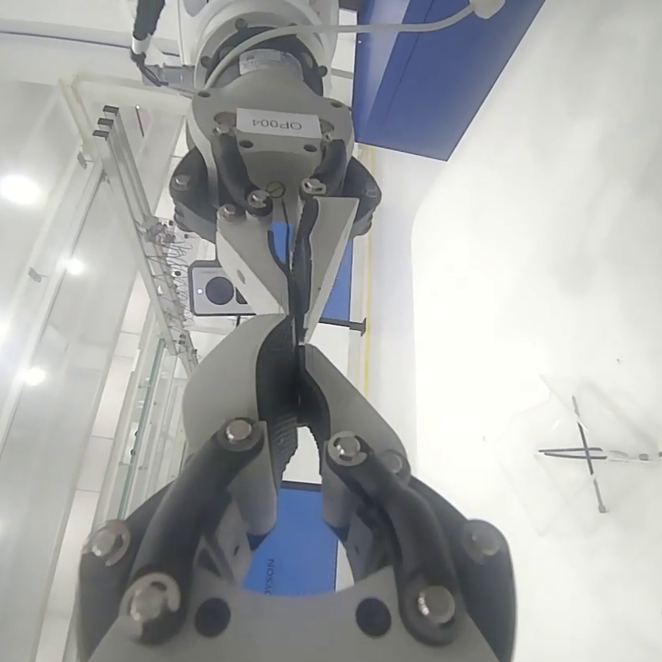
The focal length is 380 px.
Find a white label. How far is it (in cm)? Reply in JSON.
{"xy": [254, 121], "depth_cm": 16.2}
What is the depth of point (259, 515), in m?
0.089
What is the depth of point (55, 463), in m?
4.645
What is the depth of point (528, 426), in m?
0.371
